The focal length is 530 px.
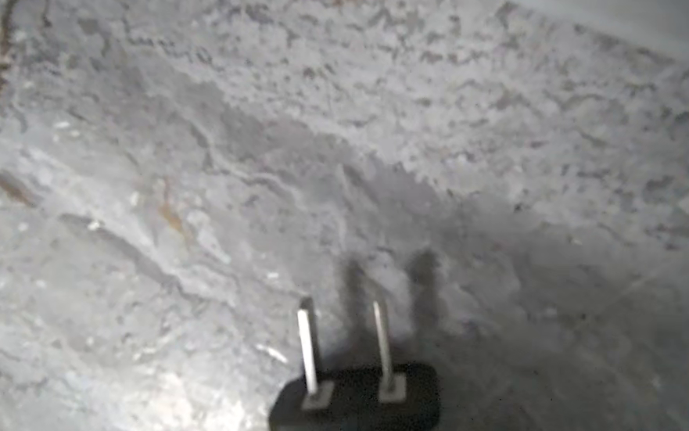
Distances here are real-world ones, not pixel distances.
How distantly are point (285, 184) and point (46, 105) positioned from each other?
0.163 feet

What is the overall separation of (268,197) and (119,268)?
0.033 m

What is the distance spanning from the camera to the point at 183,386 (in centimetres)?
10.4

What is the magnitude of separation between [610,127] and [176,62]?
0.261ft

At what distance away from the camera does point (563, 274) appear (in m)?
0.090

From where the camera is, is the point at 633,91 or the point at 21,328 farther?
the point at 21,328

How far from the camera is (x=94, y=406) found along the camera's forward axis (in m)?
0.107

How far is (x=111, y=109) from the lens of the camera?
0.105 metres

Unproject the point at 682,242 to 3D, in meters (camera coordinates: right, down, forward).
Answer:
(0.058, 0.004, 0.086)

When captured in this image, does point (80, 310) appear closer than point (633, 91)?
No

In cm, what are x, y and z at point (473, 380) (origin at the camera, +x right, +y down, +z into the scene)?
(2.4, 2.8, 9.3)

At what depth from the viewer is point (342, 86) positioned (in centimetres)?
9.6

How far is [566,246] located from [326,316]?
4.5cm

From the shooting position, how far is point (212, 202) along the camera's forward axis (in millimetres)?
101

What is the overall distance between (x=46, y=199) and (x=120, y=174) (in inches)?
0.63

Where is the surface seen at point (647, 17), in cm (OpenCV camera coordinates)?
(4.4, -2.7, 7.3)

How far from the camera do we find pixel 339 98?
0.316 ft

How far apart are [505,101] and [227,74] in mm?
51

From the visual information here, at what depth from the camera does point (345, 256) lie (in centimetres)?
9.7

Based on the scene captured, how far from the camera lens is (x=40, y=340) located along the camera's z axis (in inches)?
4.29
